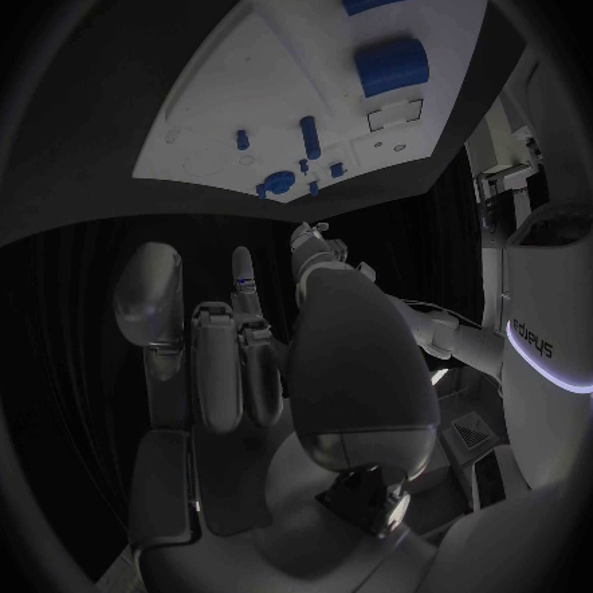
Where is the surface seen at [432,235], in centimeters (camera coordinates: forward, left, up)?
(119.4, -110.5, 38.8)

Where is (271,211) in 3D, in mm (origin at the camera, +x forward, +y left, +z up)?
(563, 80, 225)

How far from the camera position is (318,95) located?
0.132 m

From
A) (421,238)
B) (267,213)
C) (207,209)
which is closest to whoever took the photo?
(207,209)

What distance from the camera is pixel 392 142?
234mm

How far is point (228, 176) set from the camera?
265 mm

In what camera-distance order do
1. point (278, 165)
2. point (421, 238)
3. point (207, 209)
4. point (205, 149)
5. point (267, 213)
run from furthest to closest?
point (421, 238)
point (267, 213)
point (207, 209)
point (278, 165)
point (205, 149)

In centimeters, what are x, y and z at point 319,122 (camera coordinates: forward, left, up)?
(17.2, -3.0, 16.1)

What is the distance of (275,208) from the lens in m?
0.545

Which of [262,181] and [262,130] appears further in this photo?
[262,181]

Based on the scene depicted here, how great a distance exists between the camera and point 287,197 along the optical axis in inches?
18.22

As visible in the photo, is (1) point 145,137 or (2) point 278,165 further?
(2) point 278,165

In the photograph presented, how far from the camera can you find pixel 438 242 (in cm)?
116.9

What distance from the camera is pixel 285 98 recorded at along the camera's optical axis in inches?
5.01

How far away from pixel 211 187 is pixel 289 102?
0.707 ft

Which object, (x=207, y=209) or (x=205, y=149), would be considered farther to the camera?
(x=207, y=209)

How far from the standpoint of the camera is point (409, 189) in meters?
0.563

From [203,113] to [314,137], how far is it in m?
0.113

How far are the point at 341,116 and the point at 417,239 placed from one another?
1471 mm

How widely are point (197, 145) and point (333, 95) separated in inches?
6.41

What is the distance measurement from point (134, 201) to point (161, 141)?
15.4cm

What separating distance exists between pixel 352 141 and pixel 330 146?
35 millimetres

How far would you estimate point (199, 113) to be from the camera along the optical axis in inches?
4.36
